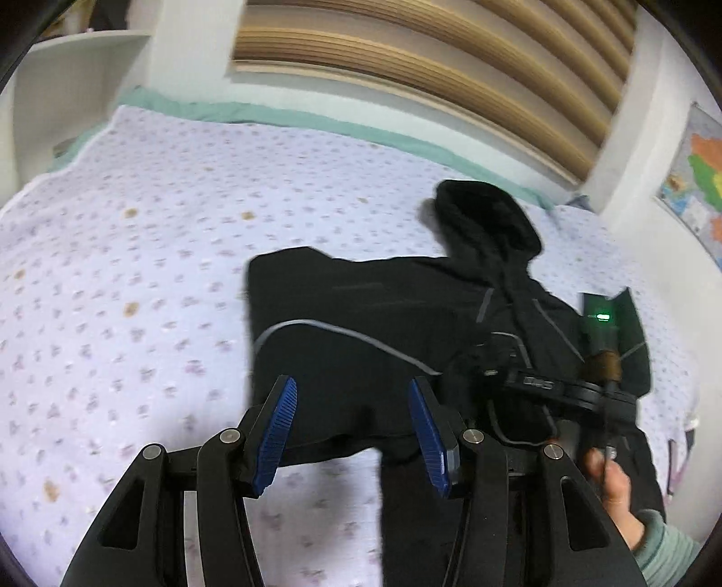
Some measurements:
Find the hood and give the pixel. <488, 225>
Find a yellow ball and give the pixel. Yellow ball not visible.
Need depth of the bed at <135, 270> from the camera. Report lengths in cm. 26.0 cm.
